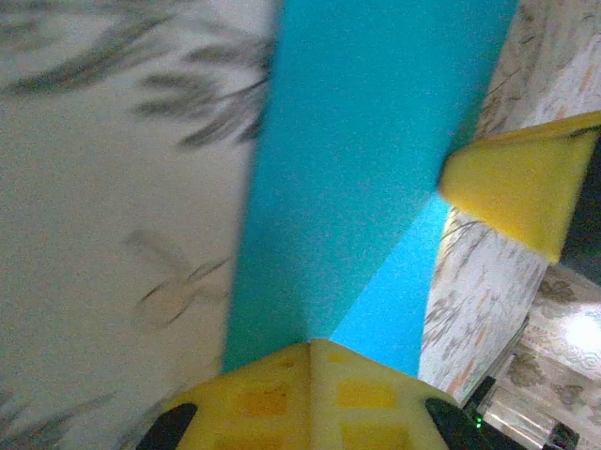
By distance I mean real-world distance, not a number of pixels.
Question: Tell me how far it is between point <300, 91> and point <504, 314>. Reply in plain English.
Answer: In the real scene, point <300, 91> and point <504, 314> are separated by 377mm, point to point.

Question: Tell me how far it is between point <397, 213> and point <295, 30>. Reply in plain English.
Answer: In the real scene, point <397, 213> and point <295, 30> are separated by 62mm, point to point.

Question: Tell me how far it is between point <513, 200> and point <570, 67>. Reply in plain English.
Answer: In the real scene, point <513, 200> and point <570, 67> are separated by 156mm, point to point.

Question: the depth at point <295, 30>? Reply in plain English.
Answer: The distance between the camera and point <295, 30> comes out to 57mm.

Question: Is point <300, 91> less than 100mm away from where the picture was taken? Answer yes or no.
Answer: yes

